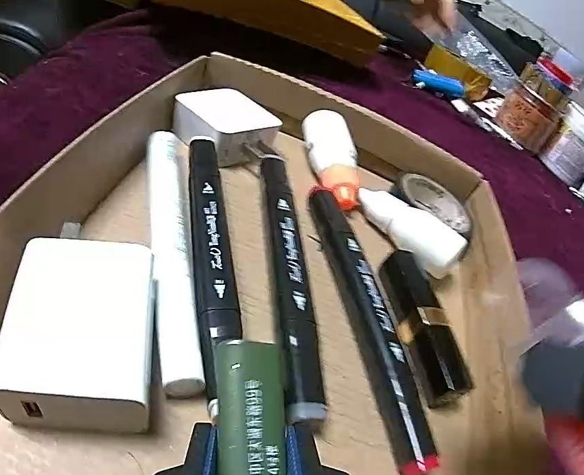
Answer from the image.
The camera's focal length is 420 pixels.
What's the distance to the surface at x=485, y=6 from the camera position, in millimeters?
I'd say 1433 mm.
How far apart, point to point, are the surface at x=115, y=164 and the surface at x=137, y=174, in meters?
It's about 0.017 m.
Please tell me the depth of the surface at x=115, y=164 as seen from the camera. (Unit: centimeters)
That's 18.3 cm.
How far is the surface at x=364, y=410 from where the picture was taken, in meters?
0.146 m.
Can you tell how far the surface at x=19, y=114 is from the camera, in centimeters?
I'd estimate 20.3 cm.
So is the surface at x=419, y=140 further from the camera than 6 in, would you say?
Yes.
